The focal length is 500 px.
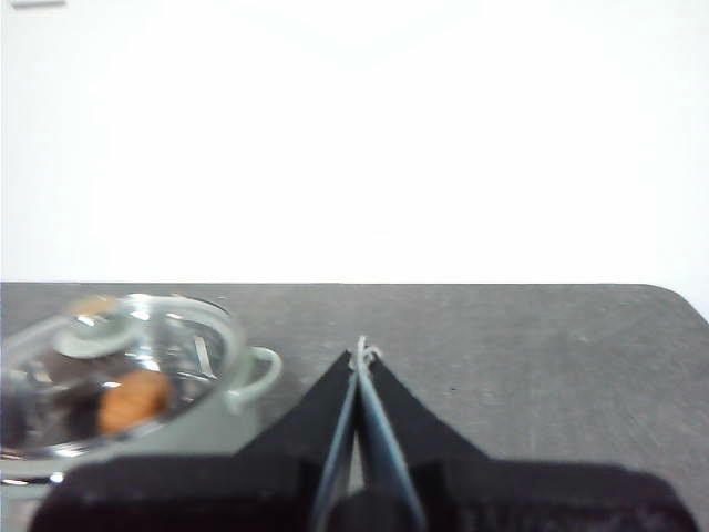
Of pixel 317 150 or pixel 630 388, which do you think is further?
pixel 317 150

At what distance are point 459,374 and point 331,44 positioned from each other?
0.495 m

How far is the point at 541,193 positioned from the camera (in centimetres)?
80.3

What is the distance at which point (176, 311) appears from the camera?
0.536 meters

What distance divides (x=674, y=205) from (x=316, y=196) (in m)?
0.568

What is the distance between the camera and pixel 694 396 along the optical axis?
582 mm

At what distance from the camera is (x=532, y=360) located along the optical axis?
25.83 inches

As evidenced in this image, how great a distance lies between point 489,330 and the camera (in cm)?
72.5

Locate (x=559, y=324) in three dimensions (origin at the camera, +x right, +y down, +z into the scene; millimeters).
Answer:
(288, 88, 734)

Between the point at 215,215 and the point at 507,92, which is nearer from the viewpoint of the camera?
the point at 507,92

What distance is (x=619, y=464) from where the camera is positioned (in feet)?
1.631

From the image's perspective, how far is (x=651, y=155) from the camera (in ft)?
2.487

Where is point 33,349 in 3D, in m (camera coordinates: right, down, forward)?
(-0.324, 0.084, 0.493)

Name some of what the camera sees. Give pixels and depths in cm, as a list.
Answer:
- pot (166, 428): 38.7 cm
- orange-brown potato (134, 400): 46.0 cm

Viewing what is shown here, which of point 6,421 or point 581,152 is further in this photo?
point 581,152

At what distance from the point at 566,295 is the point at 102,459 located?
2.271 ft

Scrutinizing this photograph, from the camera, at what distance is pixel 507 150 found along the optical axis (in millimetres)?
776

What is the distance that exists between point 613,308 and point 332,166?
489 millimetres
